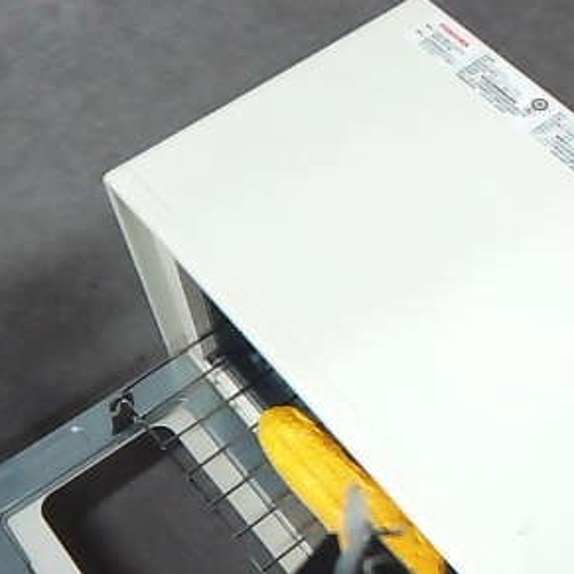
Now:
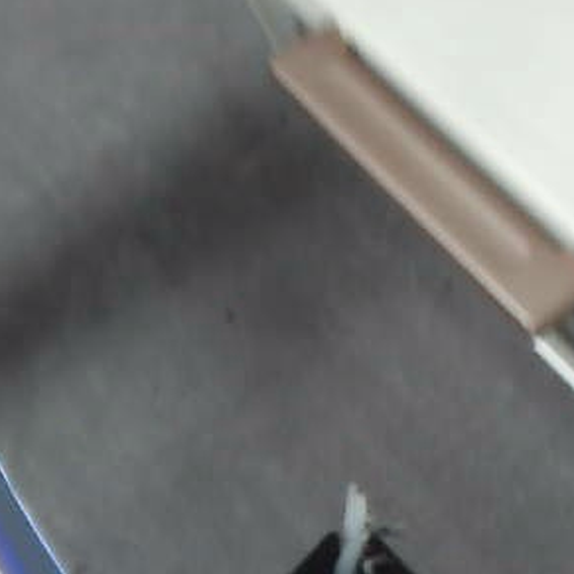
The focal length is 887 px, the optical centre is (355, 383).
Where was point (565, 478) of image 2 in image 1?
out of view
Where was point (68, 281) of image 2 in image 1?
out of view
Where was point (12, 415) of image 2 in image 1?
out of view
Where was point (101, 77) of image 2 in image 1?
out of view
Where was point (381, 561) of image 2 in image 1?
on the gripper
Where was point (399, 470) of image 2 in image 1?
out of view
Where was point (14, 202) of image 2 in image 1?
out of view
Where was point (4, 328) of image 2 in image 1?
out of view
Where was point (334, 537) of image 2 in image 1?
on the gripper
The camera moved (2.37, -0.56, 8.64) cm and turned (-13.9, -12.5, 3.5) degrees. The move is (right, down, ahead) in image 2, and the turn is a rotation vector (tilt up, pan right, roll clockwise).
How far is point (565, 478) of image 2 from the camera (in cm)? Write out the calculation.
Match in image 1: out of view, so can't triangulate
Depth by eye: about 42.4 cm
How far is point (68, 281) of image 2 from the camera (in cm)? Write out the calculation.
Match in image 1: out of view, so can't triangulate
Depth by eye: about 51.1 cm
